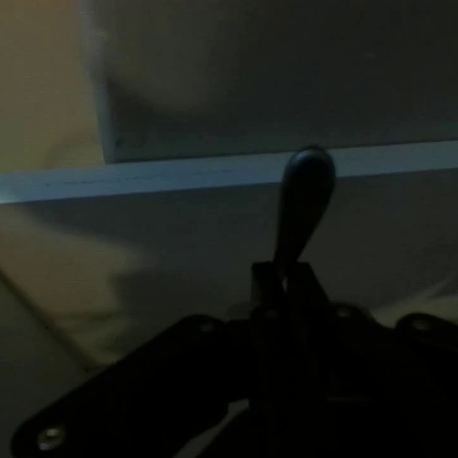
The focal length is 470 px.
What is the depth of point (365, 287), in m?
0.35
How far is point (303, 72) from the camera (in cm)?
14.4
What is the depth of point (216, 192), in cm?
17.8
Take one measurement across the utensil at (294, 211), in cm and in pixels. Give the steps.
Real size ≈ 1.2 cm
Edge pixels: (278, 207), (320, 219)
Apparent size = √((320 − 278)² + (219 − 207)²) = 44 px
